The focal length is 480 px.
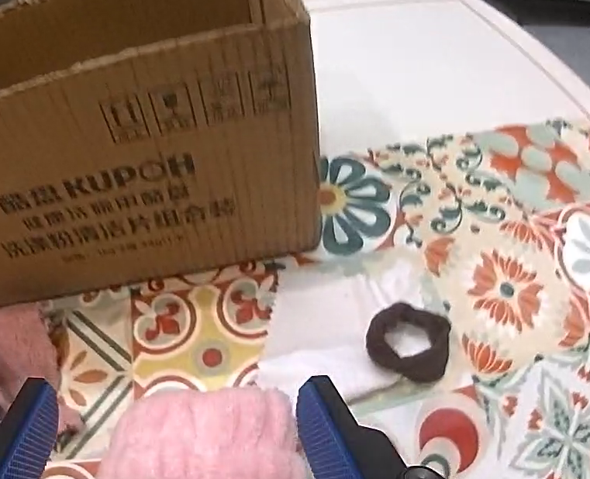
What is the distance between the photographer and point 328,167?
1.125 ft

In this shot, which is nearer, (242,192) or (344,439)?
(344,439)

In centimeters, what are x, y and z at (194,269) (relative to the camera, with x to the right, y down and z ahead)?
(-5.9, 1.8, 28.0)

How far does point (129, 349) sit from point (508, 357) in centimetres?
21.6

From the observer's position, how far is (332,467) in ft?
0.311

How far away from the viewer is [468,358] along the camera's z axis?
24.6cm

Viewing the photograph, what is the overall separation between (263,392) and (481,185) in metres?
0.225

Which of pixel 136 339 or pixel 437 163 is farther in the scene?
pixel 437 163

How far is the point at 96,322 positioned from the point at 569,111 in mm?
435

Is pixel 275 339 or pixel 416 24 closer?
pixel 275 339

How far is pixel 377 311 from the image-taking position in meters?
0.265

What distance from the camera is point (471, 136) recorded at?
363mm

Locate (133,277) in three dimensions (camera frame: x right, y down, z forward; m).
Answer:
(-0.096, 0.022, 0.274)

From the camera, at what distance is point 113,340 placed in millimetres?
258

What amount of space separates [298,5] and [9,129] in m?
0.137

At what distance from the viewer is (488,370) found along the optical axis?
24.1 cm

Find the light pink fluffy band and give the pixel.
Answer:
(202, 459)

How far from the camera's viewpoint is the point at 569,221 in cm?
30.5

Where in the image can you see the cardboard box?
(108, 184)
